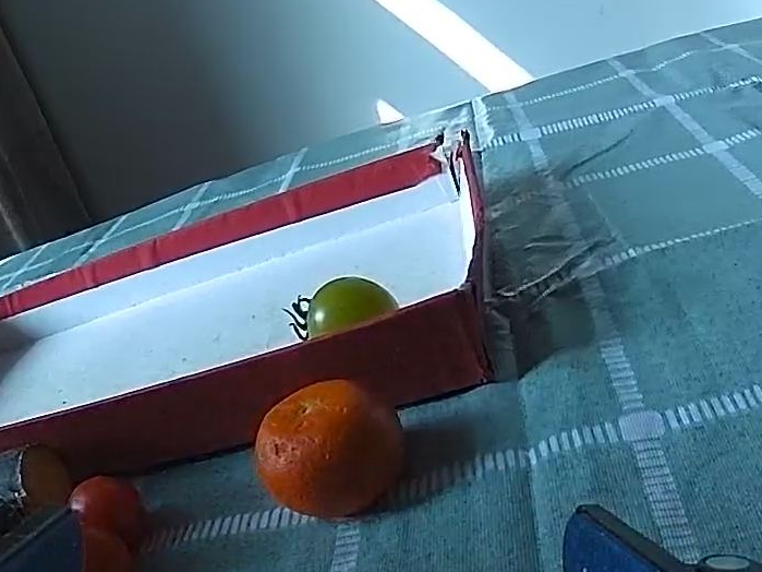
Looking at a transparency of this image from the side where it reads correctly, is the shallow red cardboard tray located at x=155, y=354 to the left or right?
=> left
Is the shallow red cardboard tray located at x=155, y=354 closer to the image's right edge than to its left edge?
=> no
